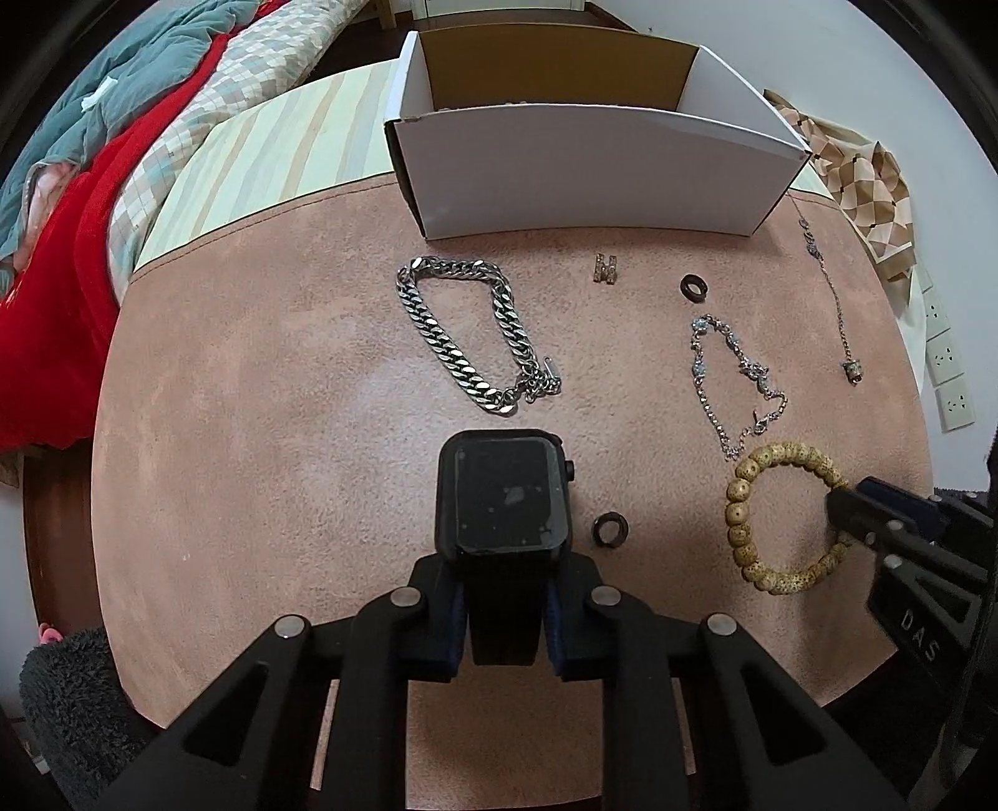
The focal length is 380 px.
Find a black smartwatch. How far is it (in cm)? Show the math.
Position in the image: (504, 519)
Opposite edges: (435, 544), (569, 549)
Apparent span = sqrt((569 - 435)**2 + (549 - 544)**2) = 134 px
True span ~ 3.2 cm
Distance = focal length * true span / apparent span = 380 * 3.2 / 134 = 9.1 cm
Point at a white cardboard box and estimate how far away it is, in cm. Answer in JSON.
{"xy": [514, 125], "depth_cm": 10.6}
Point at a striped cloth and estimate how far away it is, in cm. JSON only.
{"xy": [320, 136], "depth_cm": 19.6}
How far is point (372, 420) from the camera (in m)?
0.145
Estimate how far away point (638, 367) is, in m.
0.148
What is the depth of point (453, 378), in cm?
14.8
